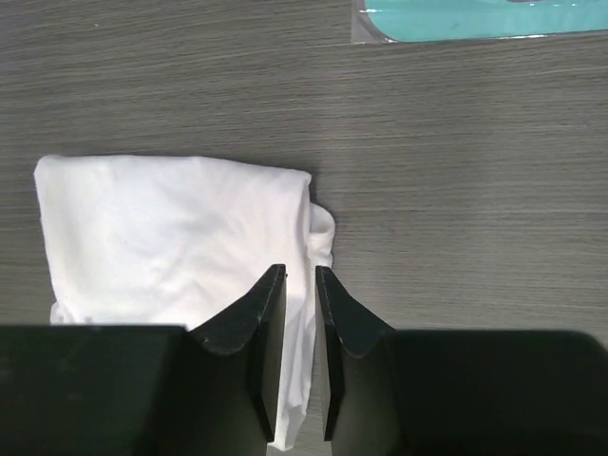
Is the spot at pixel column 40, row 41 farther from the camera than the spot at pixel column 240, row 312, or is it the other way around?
spot at pixel column 40, row 41
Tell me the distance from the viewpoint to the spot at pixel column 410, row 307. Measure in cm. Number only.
27.4
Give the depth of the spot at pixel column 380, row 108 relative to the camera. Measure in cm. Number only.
26.2
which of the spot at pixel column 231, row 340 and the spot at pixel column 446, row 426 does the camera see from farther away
spot at pixel column 231, row 340
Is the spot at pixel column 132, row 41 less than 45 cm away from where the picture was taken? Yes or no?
yes
